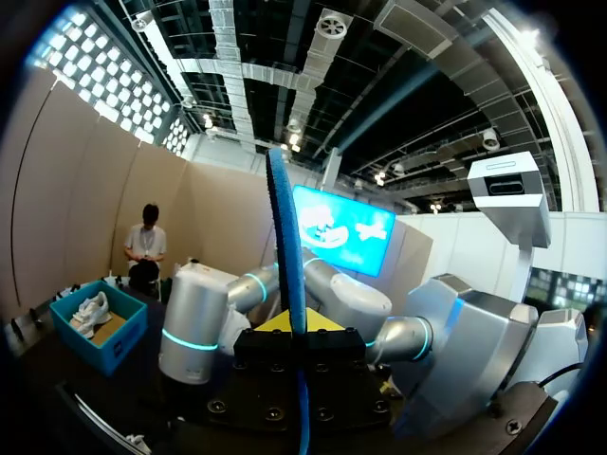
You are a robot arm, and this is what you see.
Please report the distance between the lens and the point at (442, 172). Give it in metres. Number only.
5.140
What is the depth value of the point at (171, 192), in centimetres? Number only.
223.4
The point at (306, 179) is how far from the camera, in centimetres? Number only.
767.6
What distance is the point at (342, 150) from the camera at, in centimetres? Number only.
588.2
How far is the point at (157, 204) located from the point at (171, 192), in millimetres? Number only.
244
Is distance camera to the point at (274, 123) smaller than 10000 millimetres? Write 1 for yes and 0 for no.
1
